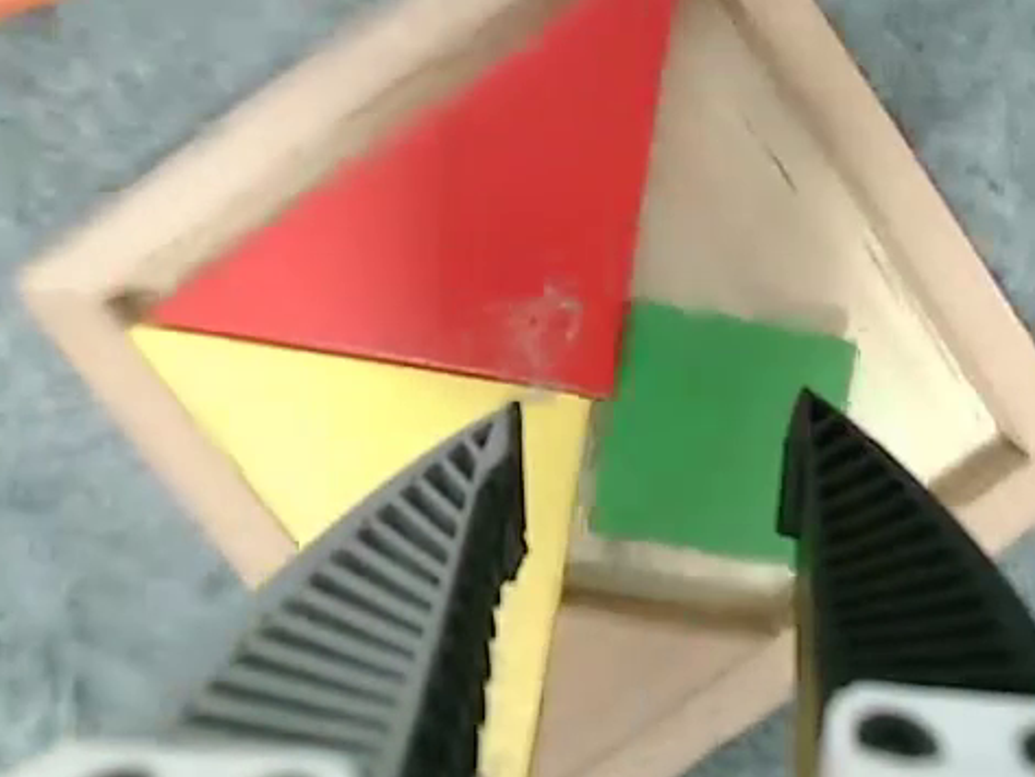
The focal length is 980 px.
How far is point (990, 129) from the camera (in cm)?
16.3
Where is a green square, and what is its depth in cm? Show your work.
Position in the image: (688, 448)
Edges: (697, 548), (740, 321)
Size in the image = √((740 - 697)² + (548 - 321)²) = 231 px
Real size ≈ 3.7 cm
Distance = focal length · real size / size in the image = 980 · 3.7 / 231 = 15.7 cm
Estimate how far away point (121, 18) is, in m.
0.155
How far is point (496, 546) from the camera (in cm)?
11.1
